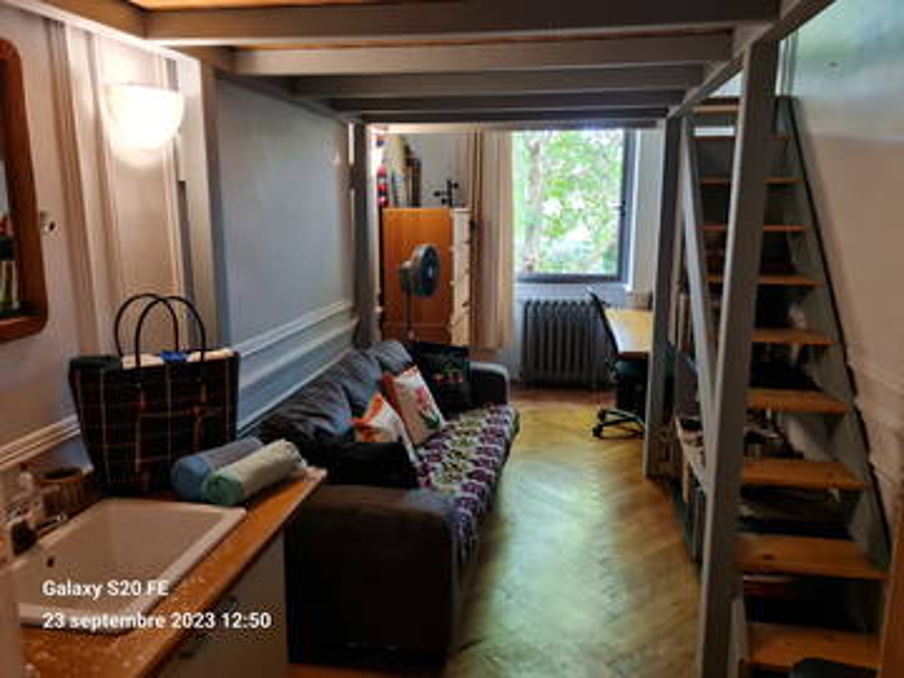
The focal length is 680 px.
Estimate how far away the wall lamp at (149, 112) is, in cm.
198.6
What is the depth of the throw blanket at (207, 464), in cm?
175.2
